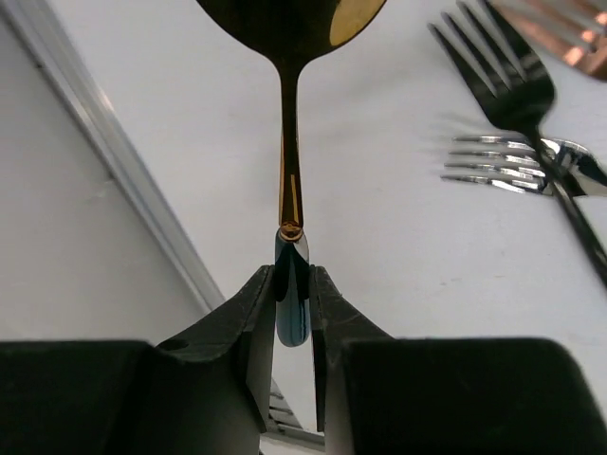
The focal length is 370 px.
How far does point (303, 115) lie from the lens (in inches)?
8.19

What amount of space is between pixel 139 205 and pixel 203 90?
165 mm

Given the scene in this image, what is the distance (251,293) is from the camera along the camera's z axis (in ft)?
0.363

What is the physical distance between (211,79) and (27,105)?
0.251m

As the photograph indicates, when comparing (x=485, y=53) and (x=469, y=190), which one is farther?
(x=469, y=190)

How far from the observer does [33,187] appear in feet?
1.142

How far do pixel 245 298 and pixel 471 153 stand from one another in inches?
5.28

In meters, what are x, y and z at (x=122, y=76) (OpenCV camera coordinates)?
(-0.127, -0.108, 0.254)

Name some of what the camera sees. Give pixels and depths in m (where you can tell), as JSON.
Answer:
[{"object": "gold-headed spoon", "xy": [289, 142]}, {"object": "black fork", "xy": [512, 81], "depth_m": 0.155}, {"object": "silver fork", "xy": [498, 166], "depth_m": 0.176}]

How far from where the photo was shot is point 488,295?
217 millimetres

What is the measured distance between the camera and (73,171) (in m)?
0.380

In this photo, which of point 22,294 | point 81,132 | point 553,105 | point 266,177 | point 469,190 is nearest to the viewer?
point 553,105

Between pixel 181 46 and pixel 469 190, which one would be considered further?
pixel 181 46

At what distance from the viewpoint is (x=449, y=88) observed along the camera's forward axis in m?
0.167

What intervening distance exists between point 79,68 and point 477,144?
0.957 ft

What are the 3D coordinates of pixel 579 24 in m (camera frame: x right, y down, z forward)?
(0.101, -0.077, 0.136)

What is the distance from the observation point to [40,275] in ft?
1.120

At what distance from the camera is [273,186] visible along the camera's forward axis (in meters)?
0.246
